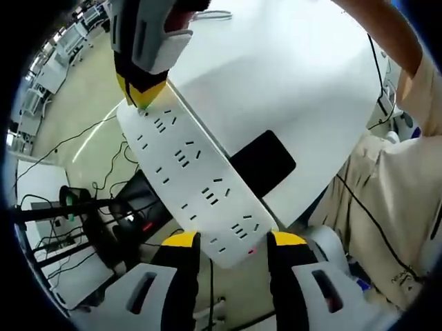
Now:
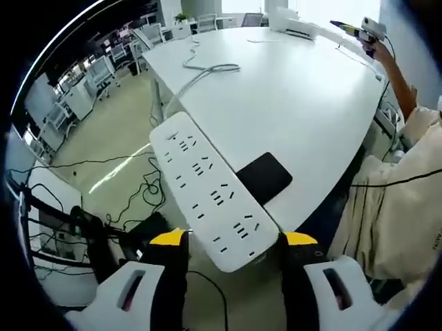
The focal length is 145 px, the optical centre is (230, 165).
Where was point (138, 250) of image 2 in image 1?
[129, 214]
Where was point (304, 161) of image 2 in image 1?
[310, 144]
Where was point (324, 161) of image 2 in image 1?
[330, 145]
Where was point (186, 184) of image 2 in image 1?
[169, 179]
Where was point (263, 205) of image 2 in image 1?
[261, 198]
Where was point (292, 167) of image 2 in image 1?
[296, 151]
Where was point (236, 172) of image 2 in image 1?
[231, 158]
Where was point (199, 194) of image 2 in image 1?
[188, 191]
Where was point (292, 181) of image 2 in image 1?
[295, 168]
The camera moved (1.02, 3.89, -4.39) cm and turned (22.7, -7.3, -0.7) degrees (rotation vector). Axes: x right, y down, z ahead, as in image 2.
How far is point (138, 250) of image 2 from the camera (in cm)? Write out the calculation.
In image 1: (129, 214)
Lens distortion: too large to triangulate
Estimated depth ≈ 68.0 cm
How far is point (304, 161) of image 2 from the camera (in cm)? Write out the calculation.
In image 1: (310, 144)
Lens distortion: too large to triangulate
Estimated depth ≈ 17.9 cm
